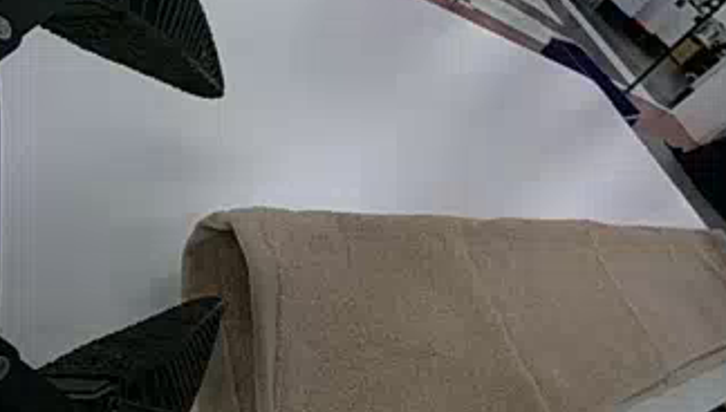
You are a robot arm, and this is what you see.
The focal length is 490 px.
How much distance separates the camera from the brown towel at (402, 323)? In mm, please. 281 millimetres
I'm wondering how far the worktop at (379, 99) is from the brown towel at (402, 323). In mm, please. 231 millimetres
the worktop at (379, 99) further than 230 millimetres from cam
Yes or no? yes
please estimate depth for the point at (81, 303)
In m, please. 0.209 metres
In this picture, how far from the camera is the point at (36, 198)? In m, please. 0.226 metres
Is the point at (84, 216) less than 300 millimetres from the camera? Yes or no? yes
